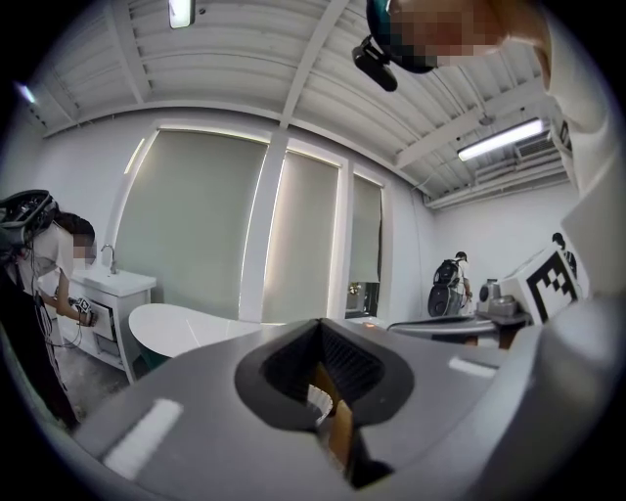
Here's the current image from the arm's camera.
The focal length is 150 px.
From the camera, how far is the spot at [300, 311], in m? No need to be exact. Around 1.53 m
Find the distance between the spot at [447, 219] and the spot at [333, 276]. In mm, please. Around 2576 mm
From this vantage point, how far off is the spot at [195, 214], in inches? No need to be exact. Around 45 in
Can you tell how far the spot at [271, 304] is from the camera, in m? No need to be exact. Around 1.41 m
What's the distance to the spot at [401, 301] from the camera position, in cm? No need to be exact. Around 194 cm
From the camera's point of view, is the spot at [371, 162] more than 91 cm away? Yep
